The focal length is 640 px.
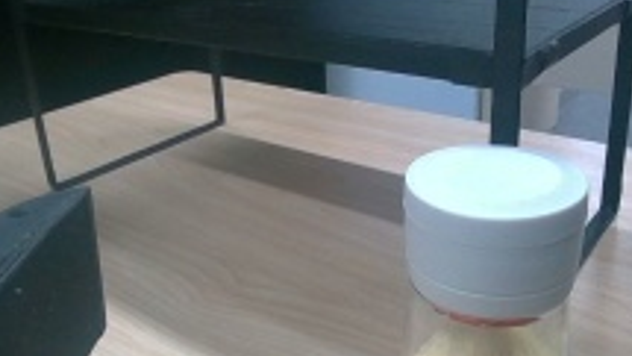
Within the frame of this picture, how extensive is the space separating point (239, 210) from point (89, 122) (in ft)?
1.243

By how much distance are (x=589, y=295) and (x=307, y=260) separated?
0.209 meters

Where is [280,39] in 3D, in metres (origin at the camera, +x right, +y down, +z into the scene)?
(-0.022, -0.086, 0.395)

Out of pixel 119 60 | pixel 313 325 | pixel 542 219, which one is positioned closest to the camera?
pixel 542 219

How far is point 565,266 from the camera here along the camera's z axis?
24.0 centimetres

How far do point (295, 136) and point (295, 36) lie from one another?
39.3 centimetres

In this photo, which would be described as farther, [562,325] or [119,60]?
[119,60]

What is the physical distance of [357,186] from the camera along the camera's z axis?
25.01 inches

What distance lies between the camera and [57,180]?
680 millimetres

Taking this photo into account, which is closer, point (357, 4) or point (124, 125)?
point (357, 4)

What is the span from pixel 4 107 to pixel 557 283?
145.5cm

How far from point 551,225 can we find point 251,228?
0.361 m

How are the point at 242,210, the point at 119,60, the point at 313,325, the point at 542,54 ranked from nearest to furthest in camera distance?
the point at 542,54, the point at 313,325, the point at 242,210, the point at 119,60

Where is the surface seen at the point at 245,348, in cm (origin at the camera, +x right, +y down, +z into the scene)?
(-4.4, 10.6, 40.1)

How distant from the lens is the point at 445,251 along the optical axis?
0.241 m

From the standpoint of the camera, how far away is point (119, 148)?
30.22 inches

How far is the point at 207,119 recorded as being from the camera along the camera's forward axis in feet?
2.829

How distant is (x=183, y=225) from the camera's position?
1.875ft

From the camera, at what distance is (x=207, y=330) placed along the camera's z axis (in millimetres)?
420

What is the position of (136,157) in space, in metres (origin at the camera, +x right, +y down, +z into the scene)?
(-0.204, -0.024, 0.735)

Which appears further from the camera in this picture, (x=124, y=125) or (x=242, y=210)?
(x=124, y=125)

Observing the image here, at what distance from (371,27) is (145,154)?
42.2 centimetres

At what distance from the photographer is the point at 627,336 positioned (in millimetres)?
407
